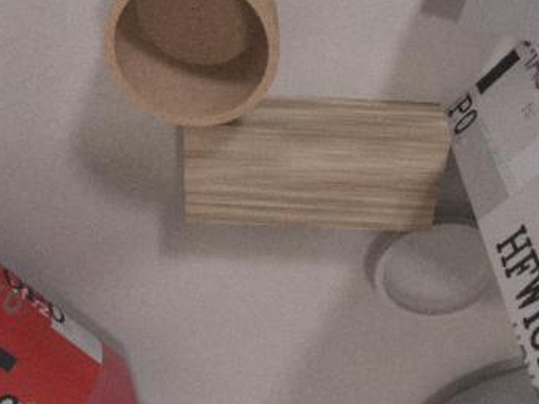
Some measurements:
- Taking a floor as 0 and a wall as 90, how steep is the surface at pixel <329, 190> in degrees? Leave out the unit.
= 0
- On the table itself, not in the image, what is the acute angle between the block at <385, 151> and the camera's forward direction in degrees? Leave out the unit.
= 88
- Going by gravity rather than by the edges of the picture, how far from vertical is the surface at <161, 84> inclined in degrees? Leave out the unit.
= 2
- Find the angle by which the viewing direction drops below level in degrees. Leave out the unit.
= 53
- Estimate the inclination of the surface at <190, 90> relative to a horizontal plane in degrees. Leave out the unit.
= 87
